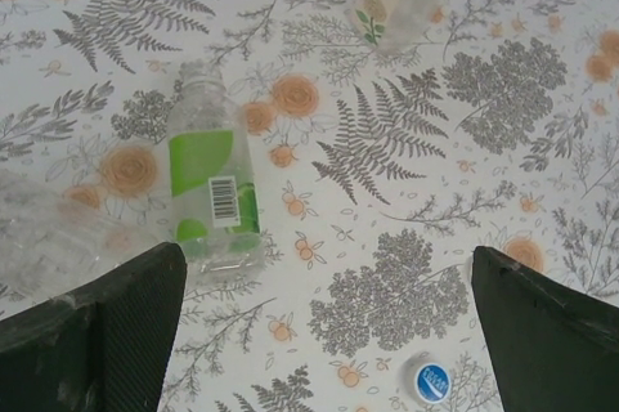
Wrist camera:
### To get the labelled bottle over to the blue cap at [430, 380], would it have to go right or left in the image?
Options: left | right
right

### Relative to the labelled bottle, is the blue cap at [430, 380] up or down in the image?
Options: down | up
down

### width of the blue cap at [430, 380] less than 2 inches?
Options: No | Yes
Yes

